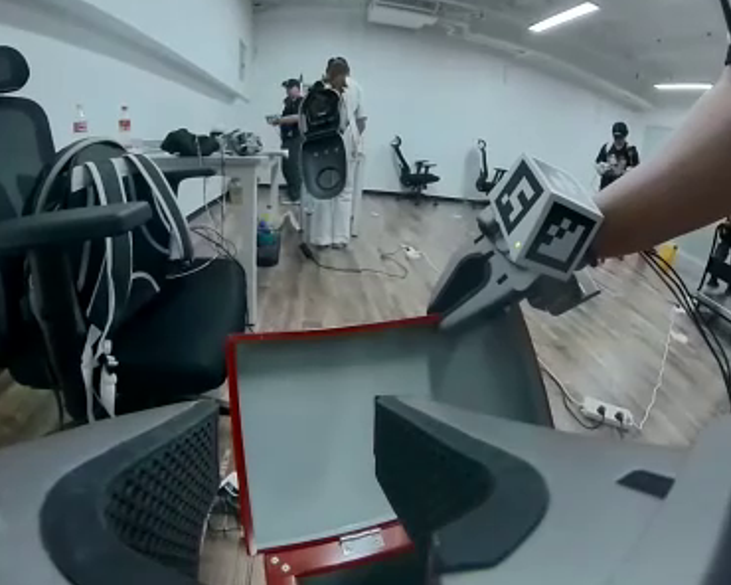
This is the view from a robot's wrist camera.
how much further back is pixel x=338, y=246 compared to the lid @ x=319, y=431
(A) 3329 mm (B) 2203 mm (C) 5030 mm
B
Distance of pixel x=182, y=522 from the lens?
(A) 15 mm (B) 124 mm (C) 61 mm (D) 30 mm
C
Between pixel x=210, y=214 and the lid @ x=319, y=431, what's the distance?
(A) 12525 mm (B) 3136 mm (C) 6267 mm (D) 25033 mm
B
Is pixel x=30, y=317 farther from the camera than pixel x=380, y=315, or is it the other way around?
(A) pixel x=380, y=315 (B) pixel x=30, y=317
A
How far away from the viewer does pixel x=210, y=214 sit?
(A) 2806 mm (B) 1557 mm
A
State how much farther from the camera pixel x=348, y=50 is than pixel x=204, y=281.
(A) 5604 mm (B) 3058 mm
B
